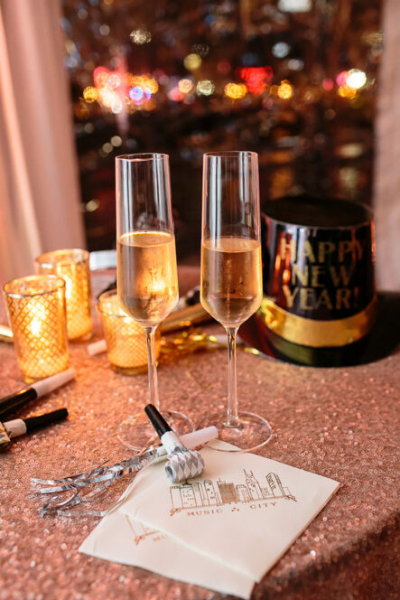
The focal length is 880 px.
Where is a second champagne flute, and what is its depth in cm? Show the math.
Location: (232, 273)
Edge pixels: (227, 154), (240, 449)
Span in pixels = sqrt((240 - 227)**2 + (449 - 154)**2) = 295 px
True span ~ 22.5 cm
Depth = focal length * true span / span in pixels = 880 * 22.5 / 295 = 67.1 cm
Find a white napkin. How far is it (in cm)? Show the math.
Location: (211, 520)
Edge pixels: (81, 545), (336, 489)
Span in pixels = sqrt((336 - 81)**2 + (545 - 489)**2) = 261 px
True span ~ 18.0 cm
Depth = focal length * true span / span in pixels = 880 * 18.0 / 261 = 60.7 cm
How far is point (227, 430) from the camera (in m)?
0.722
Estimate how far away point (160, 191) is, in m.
0.666
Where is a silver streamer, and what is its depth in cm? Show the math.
Location: (88, 480)
Edge pixels: (41, 507), (166, 454)
Span in pixels = sqrt((166 - 41)**2 + (507 - 454)**2) = 136 px
True span ~ 10.0 cm
Depth = focal length * true span / span in pixels = 880 * 10.0 / 136 = 64.7 cm
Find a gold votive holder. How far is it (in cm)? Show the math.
Location: (73, 288)
Edge pixels: (60, 250), (87, 339)
Span in pixels = sqrt((87 - 60)**2 + (339 - 250)**2) = 93 px
True span ~ 9.4 cm
Depth = focal length * true span / span in pixels = 880 * 9.4 / 93 = 88.9 cm
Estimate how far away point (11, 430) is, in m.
0.713
